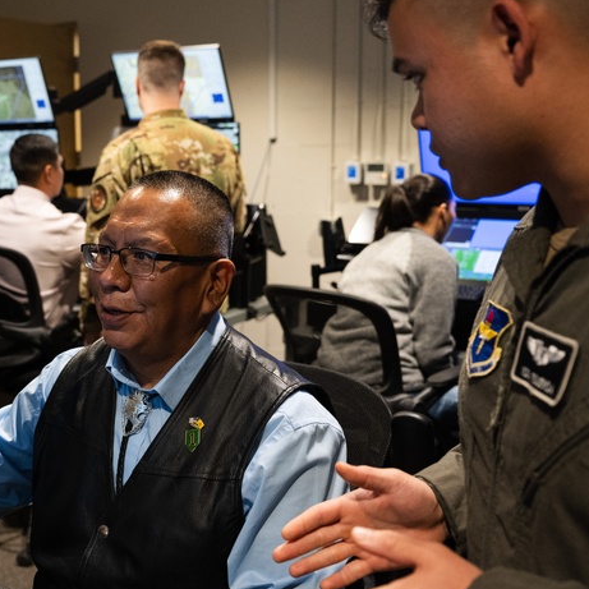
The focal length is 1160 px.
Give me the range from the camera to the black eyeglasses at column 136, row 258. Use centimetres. Maybe 153.2 centimetres.
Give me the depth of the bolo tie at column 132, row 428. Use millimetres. Approximately 1470 millimetres.
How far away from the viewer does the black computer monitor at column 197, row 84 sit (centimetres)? About 410.5 centimetres from the camera.
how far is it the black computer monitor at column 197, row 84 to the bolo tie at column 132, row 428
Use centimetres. Approximately 278.7 centimetres.
